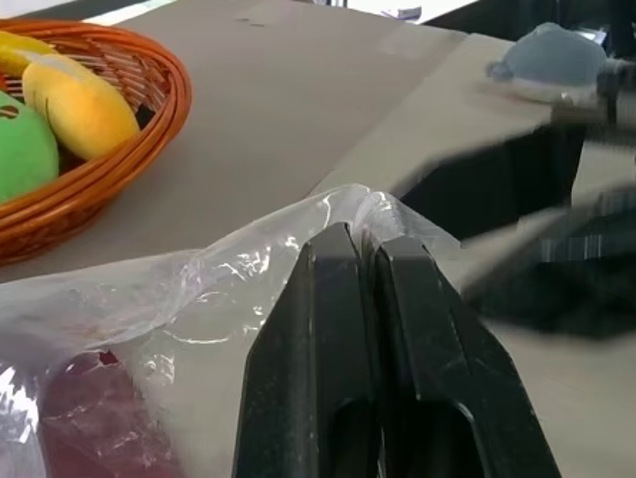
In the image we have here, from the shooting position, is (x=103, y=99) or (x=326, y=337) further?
(x=103, y=99)

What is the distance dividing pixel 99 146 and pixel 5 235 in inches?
2.90

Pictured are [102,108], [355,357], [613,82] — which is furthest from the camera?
[102,108]

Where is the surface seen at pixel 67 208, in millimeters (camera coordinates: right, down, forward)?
(-124, -15, 276)

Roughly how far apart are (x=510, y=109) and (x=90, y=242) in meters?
0.340

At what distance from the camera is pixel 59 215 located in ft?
0.899

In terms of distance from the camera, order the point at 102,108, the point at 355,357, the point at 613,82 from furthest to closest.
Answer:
the point at 102,108 → the point at 613,82 → the point at 355,357

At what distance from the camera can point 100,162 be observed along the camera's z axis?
0.290m

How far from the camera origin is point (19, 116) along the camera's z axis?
0.301 m

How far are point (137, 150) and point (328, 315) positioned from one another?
0.259 m

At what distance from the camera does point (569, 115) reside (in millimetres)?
153

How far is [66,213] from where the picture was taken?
0.277 m

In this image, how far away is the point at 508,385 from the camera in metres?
0.064

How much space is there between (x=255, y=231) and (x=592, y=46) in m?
0.468

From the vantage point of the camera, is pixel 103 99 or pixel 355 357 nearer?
pixel 355 357

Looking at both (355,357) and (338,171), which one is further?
(338,171)

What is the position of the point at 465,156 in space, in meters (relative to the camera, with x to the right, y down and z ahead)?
(0.041, -0.023, 0.158)

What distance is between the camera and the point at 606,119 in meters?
0.141

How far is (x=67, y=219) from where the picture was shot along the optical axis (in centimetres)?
30.9

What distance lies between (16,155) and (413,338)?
28.4 cm

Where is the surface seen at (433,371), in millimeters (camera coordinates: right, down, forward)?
(13, 15, 64)

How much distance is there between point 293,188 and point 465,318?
0.288 meters

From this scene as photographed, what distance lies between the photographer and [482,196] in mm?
162
